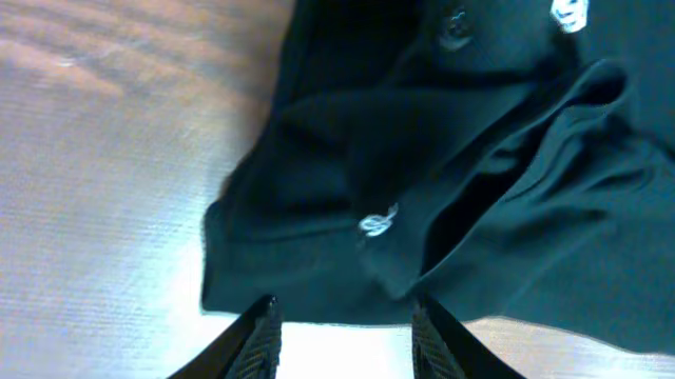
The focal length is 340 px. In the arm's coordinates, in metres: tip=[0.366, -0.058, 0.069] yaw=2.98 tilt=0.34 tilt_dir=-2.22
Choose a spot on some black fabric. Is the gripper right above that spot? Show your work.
Black fabric: pixel (504, 135)
Where the gripper would land: (315, 244)
Gap right in the picture: about 0.078 m
Gap up in the picture: about 0.050 m
Picture right, in the arm's axes = (cos(yaw), sin(yaw)) = (cos(2.98), sin(2.98)) = (-0.987, 0.161)
Picture up, in the arm's axes = (-sin(yaw), cos(yaw)) = (-0.161, -0.987)
Move = gap right * picture right + gap up * picture up = 0.078 * (-0.987, 0.161) + 0.050 * (-0.161, -0.987) = (-0.085, -0.037) m
Target = tip + move = (0.366, -0.058) + (-0.085, -0.037) = (0.281, -0.095) m
Length of the move = sqrt((-0.085)^2 + (-0.037)^2) = 0.093 m
Lined up (within 0.02 m)? 0.093 >= 0.02, so no
